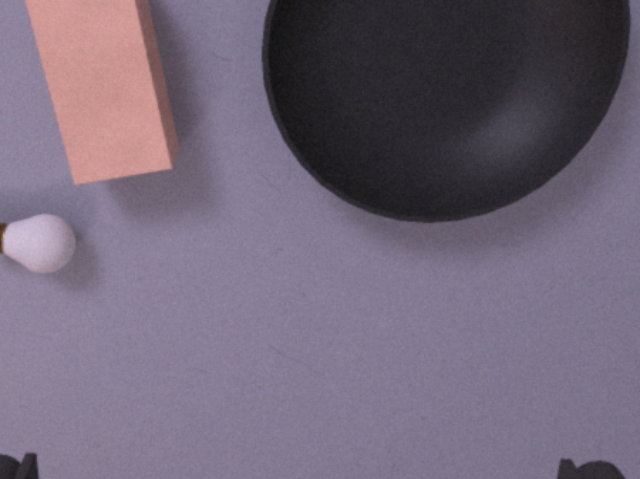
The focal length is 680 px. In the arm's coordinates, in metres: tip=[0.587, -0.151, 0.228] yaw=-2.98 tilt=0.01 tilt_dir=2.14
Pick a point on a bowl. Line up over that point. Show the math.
Bowl: pixel (445, 37)
Going straight down, the gripper lands at: (263, 137)
Gap right in the image ≈ 0.090 m
Gap up in the image ≈ 0.053 m
Image right, in the arm's axes = (cos(yaw), sin(yaw)) = (cos(-2.98), sin(-2.98)) = (-0.987, -0.161)
Image up, in the arm's axes = (-sin(yaw), cos(yaw)) = (0.161, -0.987)
Move = gap right · image right + gap up · image up = 0.090 · (-0.987, -0.161) + 0.053 · (0.161, -0.987) = (-0.080, -0.067) m
Target = tip + move = (0.587, -0.151) + (-0.080, -0.067) = (0.507, -0.218) m
Length of the move = √((-0.080)² + (-0.067)²) = 0.104 m
Already lined up (within 0.02 m)? 0.104 ≥ 0.02, so no
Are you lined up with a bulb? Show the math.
Bulb: pixel (29, 240)
Going straight down, the gripper lands at: (263, 137)
Gap right in the image ≈ -0.120 m
Gap up in the image ≈ -0.048 m
Image right, in the arm's axes = (cos(yaw), sin(yaw)) = (cos(-2.98), sin(-2.98)) = (-0.987, -0.161)
Image up, in the arm's axes = (-sin(yaw), cos(yaw)) = (0.161, -0.987)
Move = gap right · image right + gap up · image up = -0.120 · (-0.987, -0.161) + (-0.048) · (0.161, -0.987) = (0.111, 0.067) m
Target = tip + move = (0.587, -0.151) + (0.111, 0.067) = (0.698, -0.084) m
Length of the move = √(0.111² + 0.067²) = 0.130 m
Lined up (within 0.02 m)? 0.130 ≥ 0.02, so no
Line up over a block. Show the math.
Block: pixel (105, 78)
Going straight down, the gripper lands at: (263, 137)
Gap right in the image ≈ -0.074 m
Gap up in the image ≈ 0.036 m
Image right, in the arm's axes = (cos(yaw), sin(yaw)) = (cos(-2.98), sin(-2.98)) = (-0.987, -0.161)
Image up, in the arm's axes = (-sin(yaw), cos(yaw)) = (0.161, -0.987)
Move = gap right · image right + gap up · image up = -0.074 · (-0.987, -0.161) + 0.036 · (0.161, -0.987) = (0.079, -0.024) m
Target = tip + move = (0.587, -0.151) + (0.079, -0.024) = (0.666, -0.175) m
Length of the move = √(0.079² + (-0.024)²) = 0.083 m
Already lined up (within 0.02 m)? 0.083 ≥ 0.02, so no
